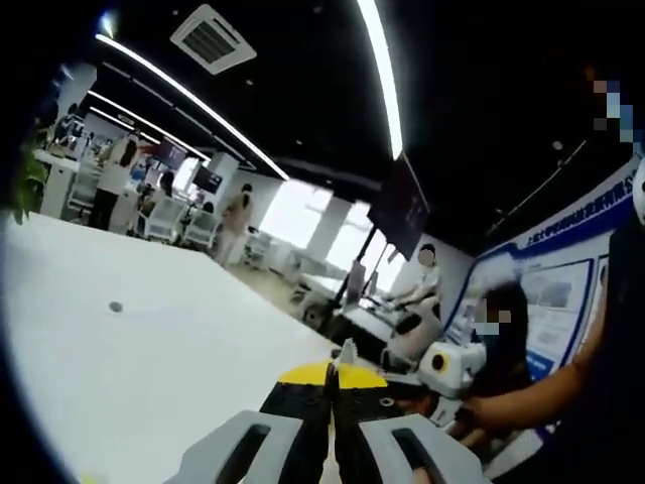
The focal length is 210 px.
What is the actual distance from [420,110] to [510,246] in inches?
85.39

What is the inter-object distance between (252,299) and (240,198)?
2.827m

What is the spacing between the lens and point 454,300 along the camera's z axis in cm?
382.4

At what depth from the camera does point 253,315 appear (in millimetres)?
719

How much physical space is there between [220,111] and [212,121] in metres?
0.669

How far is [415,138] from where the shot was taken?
7.468ft

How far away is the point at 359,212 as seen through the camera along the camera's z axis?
15.944 feet

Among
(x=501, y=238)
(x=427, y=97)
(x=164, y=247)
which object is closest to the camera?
(x=164, y=247)

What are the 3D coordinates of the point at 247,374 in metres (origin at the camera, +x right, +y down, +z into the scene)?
(-0.188, 0.247, 0.396)

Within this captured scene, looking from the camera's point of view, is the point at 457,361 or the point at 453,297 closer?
the point at 457,361

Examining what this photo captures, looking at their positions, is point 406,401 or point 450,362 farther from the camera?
point 406,401

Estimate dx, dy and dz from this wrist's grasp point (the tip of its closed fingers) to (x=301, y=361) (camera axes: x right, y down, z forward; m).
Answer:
(-0.088, 0.238, 0.445)

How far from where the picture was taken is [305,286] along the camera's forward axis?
7.876 feet

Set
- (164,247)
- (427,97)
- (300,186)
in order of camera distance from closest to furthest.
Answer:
1. (164,247)
2. (427,97)
3. (300,186)

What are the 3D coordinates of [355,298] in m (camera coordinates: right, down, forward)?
(0.113, 0.188, 1.074)

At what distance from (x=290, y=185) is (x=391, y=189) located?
501.7 cm

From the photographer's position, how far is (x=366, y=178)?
158.25 inches

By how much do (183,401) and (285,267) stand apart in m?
4.668

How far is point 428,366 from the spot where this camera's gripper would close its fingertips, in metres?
0.201

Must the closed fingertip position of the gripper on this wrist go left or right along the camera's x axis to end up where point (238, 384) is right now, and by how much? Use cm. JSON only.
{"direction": "left", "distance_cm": 18.8}

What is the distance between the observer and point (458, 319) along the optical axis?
318.4cm

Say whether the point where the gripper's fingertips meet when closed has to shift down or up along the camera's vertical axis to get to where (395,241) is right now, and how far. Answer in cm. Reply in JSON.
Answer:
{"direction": "up", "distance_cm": 15.4}

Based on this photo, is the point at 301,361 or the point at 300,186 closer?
the point at 301,361

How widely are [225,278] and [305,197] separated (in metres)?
4.615

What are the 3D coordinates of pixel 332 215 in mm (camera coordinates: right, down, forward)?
(-22, -1106, 4975)

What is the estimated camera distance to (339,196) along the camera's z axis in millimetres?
5020

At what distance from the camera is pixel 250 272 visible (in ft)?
13.106
